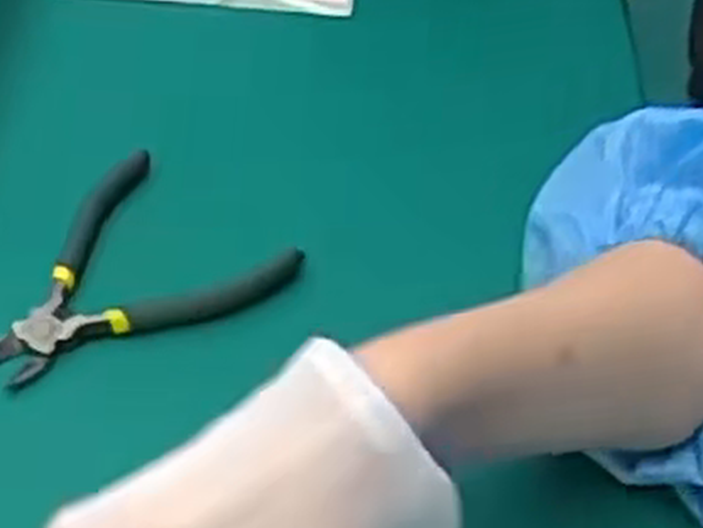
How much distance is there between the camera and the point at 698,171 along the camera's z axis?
0.422m

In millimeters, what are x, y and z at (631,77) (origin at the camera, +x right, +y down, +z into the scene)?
(181, -124, 832)

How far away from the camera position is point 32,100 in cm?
71.1

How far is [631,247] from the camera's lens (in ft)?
1.412

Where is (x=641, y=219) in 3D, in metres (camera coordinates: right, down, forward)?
(0.098, -0.016, 0.443)

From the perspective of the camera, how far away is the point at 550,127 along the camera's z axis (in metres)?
0.843

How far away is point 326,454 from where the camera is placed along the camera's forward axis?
11.74 inches

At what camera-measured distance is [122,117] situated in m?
0.735

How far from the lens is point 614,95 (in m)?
0.836

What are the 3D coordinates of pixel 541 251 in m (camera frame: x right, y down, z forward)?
(0.070, -0.006, 0.481)

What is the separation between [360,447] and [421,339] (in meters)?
0.058

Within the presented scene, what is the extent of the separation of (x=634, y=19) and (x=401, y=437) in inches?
22.42

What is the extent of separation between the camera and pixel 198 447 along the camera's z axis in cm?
31.2

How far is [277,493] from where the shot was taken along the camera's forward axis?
0.292 meters
